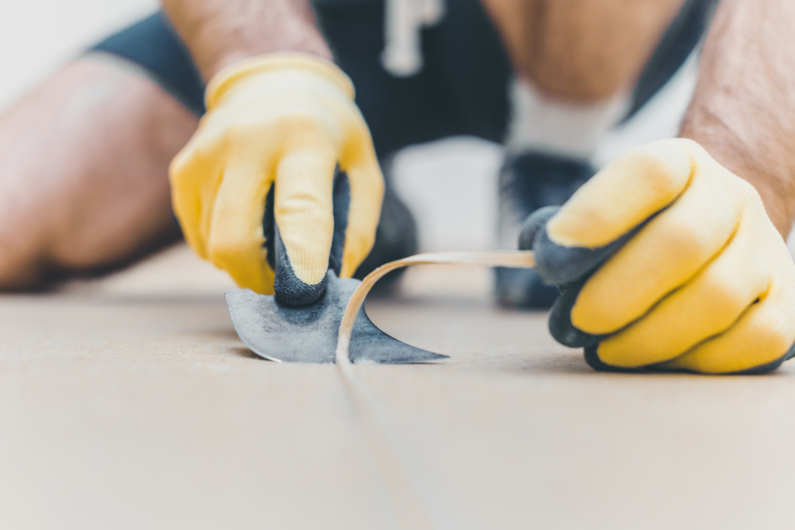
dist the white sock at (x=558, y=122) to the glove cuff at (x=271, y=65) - 297 millimeters
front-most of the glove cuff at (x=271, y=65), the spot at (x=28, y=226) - the glove cuff at (x=271, y=65)
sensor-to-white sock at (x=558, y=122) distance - 617 millimeters
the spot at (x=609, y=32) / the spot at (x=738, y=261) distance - 330 millimeters
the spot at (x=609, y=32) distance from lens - 540 millimeters
